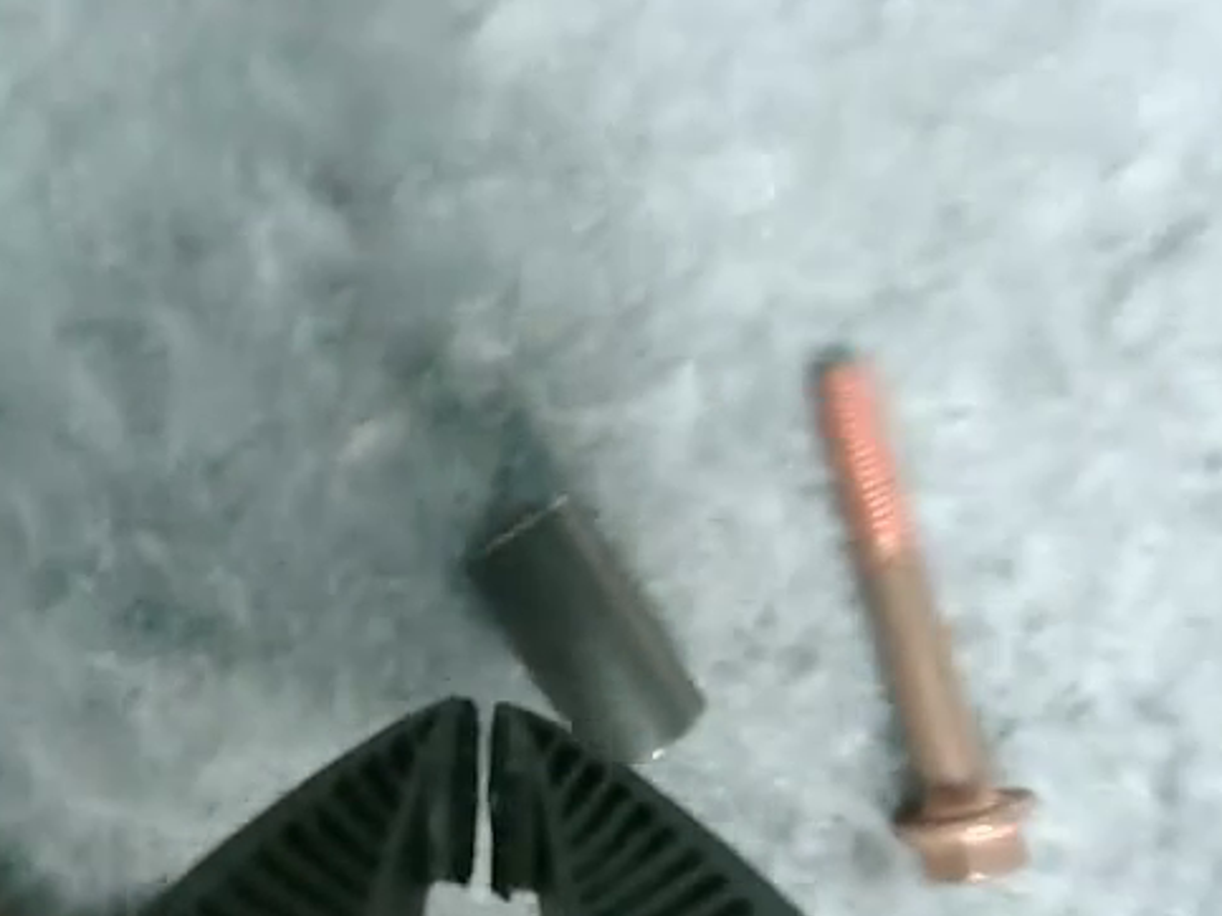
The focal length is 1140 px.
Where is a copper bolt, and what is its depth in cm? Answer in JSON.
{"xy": [917, 633], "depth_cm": 16.0}
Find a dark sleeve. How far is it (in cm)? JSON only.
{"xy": [588, 628], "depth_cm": 14.4}
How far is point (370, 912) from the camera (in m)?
0.09
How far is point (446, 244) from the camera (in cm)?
15.4
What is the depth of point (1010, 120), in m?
0.18
